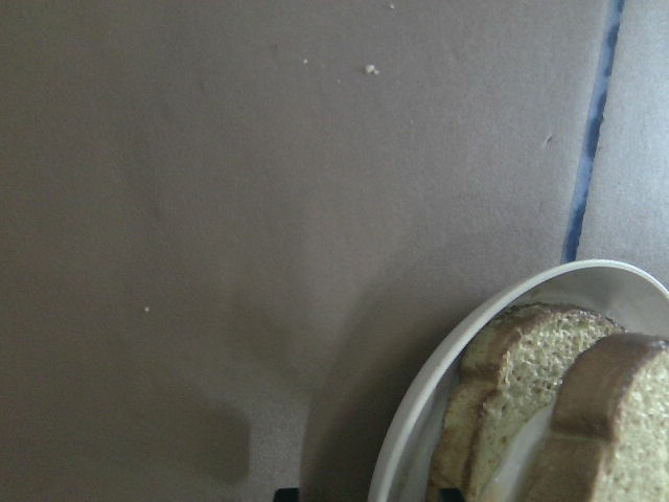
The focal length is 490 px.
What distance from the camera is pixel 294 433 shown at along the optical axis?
0.171 meters

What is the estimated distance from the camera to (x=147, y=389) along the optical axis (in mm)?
147

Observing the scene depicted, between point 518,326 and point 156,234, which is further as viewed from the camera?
point 518,326

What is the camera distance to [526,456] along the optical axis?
17.0 cm

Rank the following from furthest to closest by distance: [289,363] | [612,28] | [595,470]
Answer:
[612,28], [289,363], [595,470]

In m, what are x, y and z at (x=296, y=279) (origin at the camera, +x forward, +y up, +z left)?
(0.166, -0.009, 0.013)

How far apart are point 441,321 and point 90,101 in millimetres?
145

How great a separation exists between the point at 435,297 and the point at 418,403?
0.048 metres

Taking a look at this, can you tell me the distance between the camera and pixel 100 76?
133mm

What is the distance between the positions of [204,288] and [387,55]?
0.337ft

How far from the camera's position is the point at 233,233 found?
15.4 centimetres

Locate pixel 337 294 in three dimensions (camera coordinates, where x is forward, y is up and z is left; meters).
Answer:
(0.173, -0.014, -0.001)

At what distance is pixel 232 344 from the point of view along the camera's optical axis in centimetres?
15.8

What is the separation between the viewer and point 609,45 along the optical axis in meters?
0.227

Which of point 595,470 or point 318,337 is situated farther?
point 318,337

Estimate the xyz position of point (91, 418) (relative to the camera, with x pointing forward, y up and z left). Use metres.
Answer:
(0.140, -0.048, 0.070)

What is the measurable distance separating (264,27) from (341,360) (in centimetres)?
11.5

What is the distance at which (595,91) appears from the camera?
0.225 m

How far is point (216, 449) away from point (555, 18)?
21.8 centimetres

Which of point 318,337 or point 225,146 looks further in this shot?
point 318,337

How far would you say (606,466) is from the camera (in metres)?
0.142

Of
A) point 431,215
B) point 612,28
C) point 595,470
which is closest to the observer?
point 595,470
